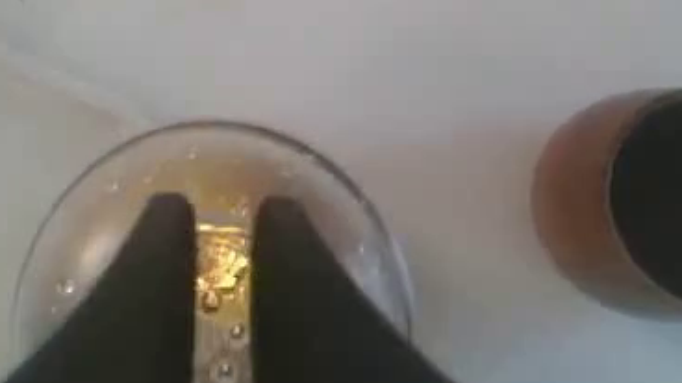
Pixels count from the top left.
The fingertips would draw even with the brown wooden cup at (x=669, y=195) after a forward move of 7.1 in.
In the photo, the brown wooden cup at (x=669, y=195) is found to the right of the gripper.
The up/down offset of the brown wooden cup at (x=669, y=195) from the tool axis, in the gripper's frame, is 3.2 in down.
